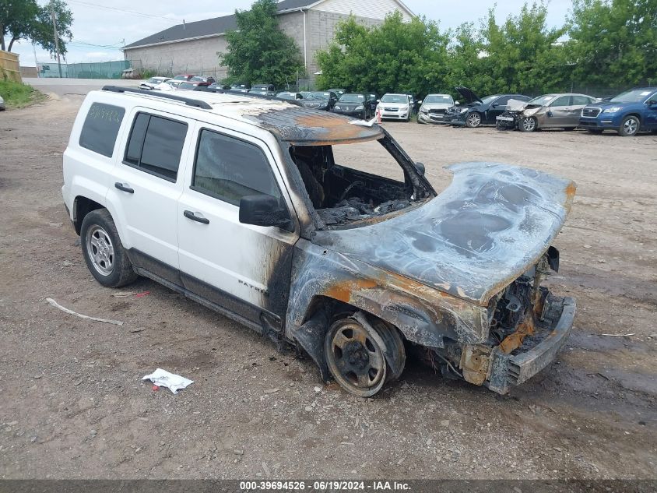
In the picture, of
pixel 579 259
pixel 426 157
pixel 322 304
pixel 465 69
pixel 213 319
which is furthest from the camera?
pixel 465 69

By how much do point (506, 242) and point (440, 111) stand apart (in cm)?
2275

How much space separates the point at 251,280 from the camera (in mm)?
3877

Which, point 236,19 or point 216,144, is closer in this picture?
point 216,144

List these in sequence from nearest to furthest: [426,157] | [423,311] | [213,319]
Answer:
[423,311] → [213,319] → [426,157]

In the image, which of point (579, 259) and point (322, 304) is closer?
point (322, 304)

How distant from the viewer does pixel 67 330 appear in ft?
14.7

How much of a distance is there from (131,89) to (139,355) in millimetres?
2661

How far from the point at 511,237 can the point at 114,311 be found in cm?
354

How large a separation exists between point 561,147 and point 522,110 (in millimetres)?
5387

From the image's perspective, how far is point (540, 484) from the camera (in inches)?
112

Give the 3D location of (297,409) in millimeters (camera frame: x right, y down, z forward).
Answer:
(-205, 1082, 3504)

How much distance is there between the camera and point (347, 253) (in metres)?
3.36

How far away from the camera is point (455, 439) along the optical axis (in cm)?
322

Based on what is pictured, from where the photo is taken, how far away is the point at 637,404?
360cm

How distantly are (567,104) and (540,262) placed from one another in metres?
19.6

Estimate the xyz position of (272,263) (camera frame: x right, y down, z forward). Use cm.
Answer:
(-39, 12, 372)

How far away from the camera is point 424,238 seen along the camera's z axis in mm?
3427

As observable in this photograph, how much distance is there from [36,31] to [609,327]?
79.4m

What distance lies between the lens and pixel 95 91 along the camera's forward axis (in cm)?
541

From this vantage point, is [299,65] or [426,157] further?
[299,65]

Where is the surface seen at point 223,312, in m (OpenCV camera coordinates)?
(-0.85, 0.53, 4.25)

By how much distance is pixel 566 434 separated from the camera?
3.27 meters
